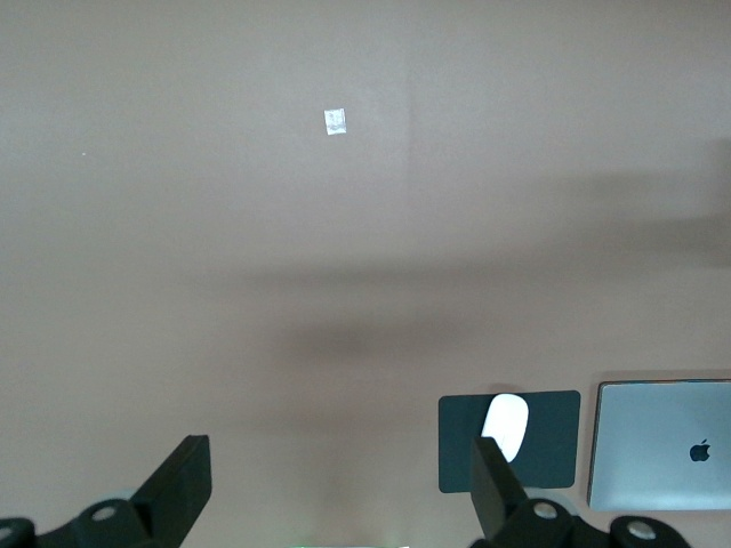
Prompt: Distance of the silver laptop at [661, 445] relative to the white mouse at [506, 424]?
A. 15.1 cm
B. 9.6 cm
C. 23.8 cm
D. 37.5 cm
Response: C.

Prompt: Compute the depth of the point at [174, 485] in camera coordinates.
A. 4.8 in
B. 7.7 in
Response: A.

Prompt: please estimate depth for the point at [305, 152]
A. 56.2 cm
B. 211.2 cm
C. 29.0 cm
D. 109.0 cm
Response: A.

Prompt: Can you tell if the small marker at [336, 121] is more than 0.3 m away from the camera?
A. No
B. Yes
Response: B.

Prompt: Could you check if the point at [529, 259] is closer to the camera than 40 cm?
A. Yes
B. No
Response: B.

